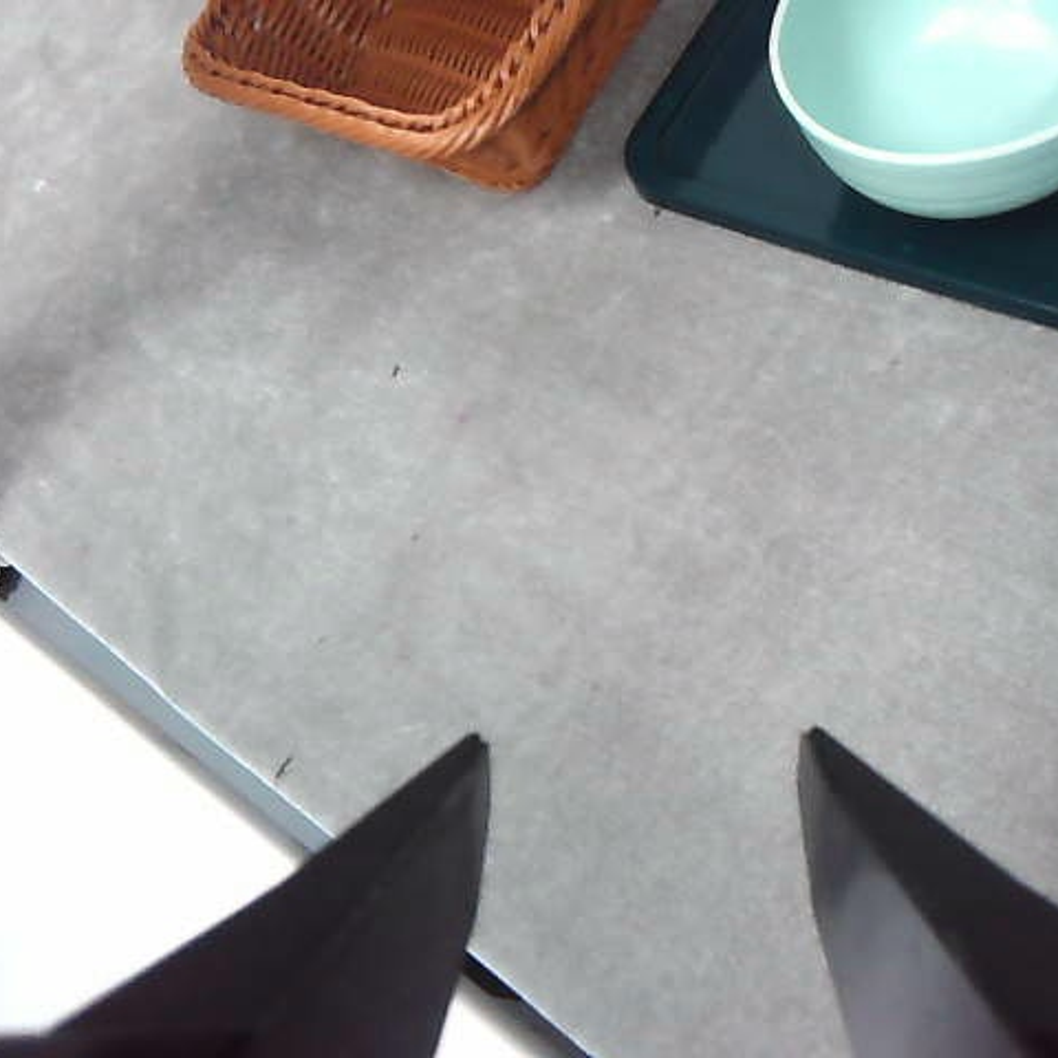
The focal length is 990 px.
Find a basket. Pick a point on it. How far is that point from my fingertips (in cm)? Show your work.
Where the fingertips would meet: at (647, 764), depth: about 12.3 cm
Basket: at (505, 120), depth: about 35.1 cm
Forward = object depth - fingertip depth = 35.1 - 12.3 = 22.8 cm
Right of the fingertips: about -4.8 cm
Down from the fingertips: about -17.3 cm
Distance = sqrt(forward^2 + right^2 + down^2) = sqrt(22.8^2 + (-4.8)^2 + (-17.3)^2) = 29.0 cm
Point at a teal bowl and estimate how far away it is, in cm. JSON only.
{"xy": [953, 109], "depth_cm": 35.1}
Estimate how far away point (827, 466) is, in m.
0.32
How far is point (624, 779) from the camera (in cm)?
30.3
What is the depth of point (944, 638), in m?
0.29
